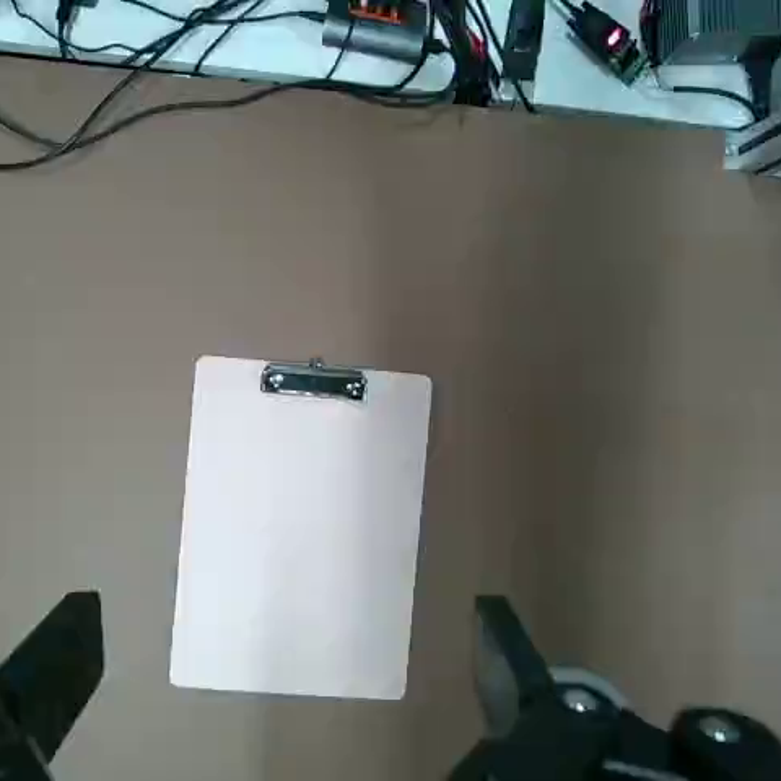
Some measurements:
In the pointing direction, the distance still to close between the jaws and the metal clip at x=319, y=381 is 44 cm.
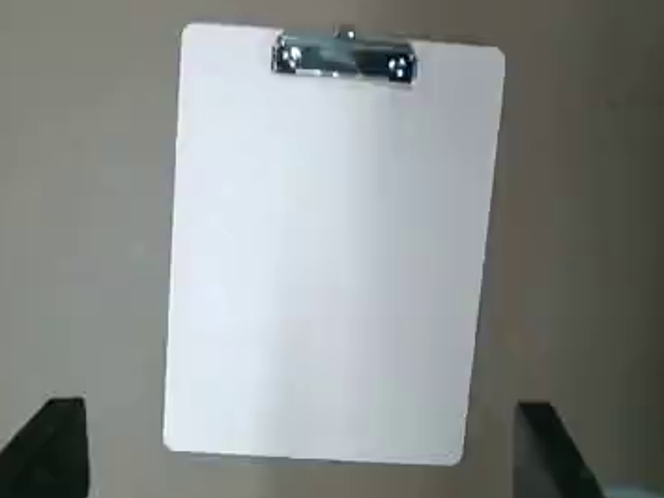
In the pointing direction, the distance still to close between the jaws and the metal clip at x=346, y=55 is 35 cm.
